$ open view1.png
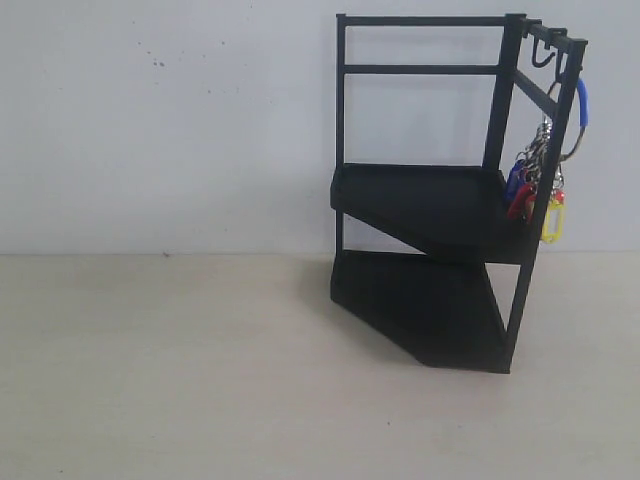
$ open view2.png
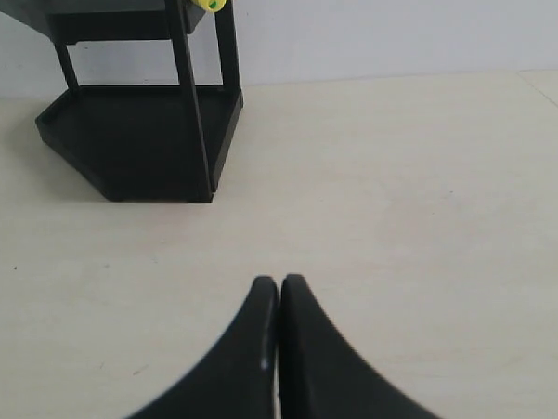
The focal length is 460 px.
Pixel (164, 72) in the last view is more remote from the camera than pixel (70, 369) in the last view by 34.1 centimeters.
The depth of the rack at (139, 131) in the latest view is 54.1 centimeters.
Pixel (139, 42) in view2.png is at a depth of 62.6 centimeters.
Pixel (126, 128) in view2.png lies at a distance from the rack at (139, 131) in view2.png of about 2.0 centimeters.
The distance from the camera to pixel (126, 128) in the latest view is 54.8 centimeters.
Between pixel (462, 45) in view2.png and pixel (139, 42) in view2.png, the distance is 44.9 centimeters.
